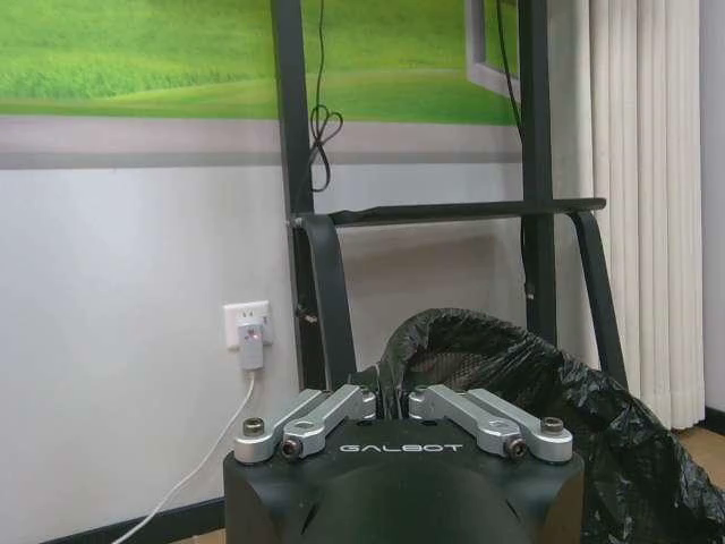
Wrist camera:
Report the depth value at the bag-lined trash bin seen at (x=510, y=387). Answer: 297 mm
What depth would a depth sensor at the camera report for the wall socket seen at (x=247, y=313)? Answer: 848 mm
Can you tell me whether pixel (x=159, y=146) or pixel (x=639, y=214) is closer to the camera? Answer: Pixel (x=159, y=146)
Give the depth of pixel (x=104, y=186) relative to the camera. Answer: 754 mm
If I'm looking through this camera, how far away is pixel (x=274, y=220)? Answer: 860 mm
